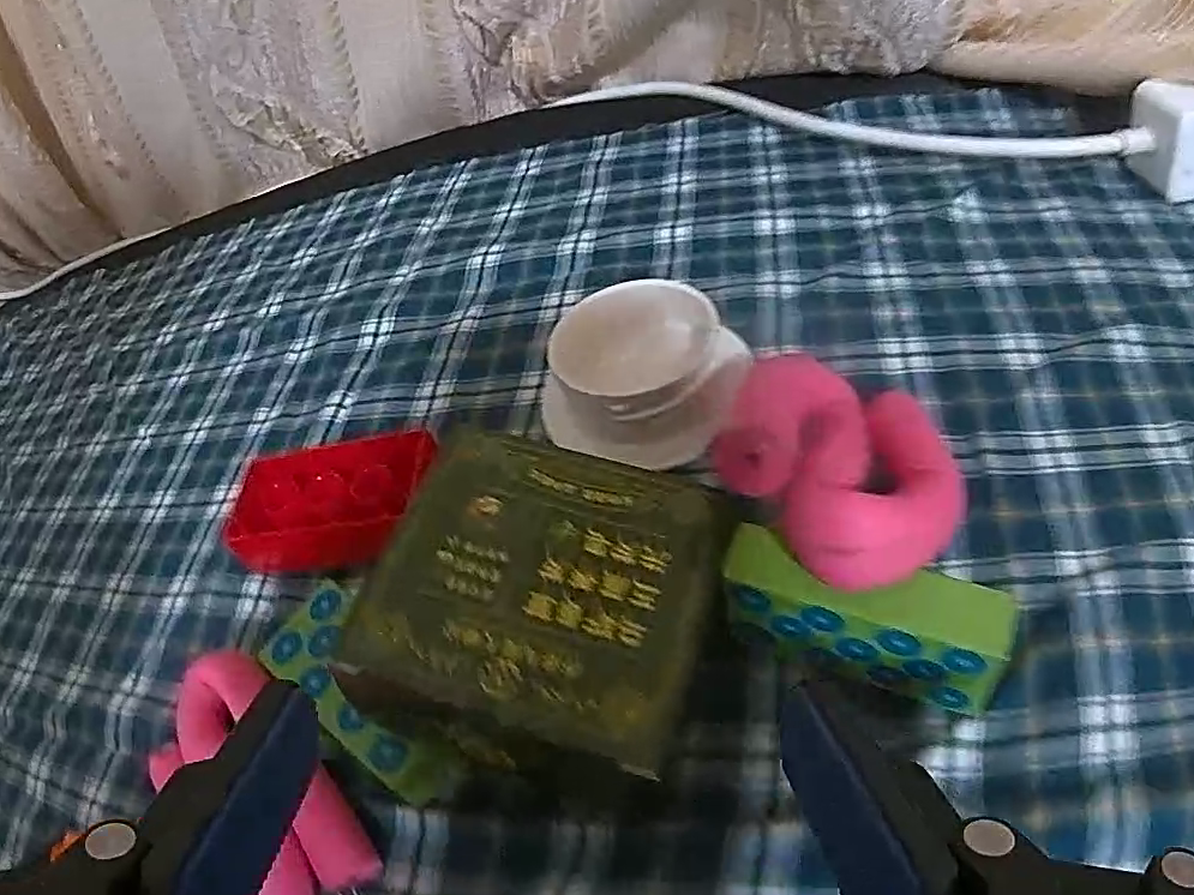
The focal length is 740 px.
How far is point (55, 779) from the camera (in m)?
0.196
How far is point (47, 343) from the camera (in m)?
0.425
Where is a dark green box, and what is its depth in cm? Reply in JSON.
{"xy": [533, 612], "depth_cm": 13.9}
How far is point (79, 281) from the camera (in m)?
0.473
